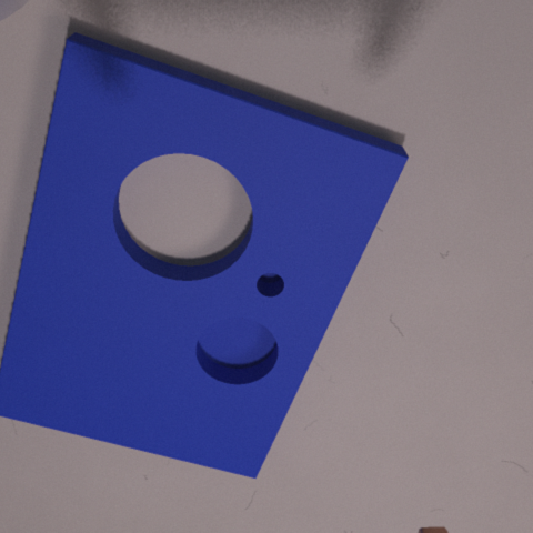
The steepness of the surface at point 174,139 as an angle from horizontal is 0°.
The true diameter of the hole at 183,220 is 54 mm.
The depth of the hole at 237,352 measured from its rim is 11 mm.
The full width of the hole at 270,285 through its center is 11 mm.
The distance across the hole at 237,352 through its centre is 35 mm.
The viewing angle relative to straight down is 29°.
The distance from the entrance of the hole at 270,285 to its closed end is 11 mm.
